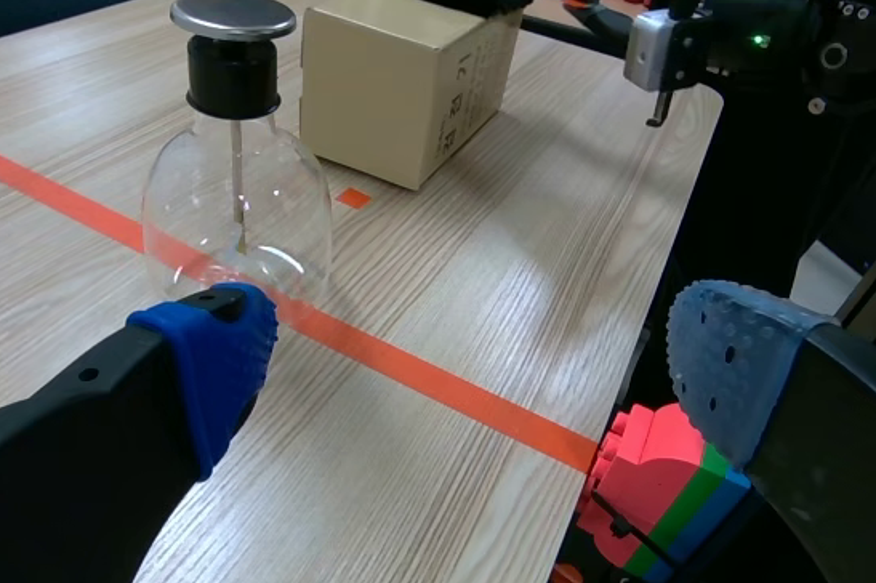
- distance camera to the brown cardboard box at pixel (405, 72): 40 centimeters
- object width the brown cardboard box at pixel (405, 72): 12 centimeters
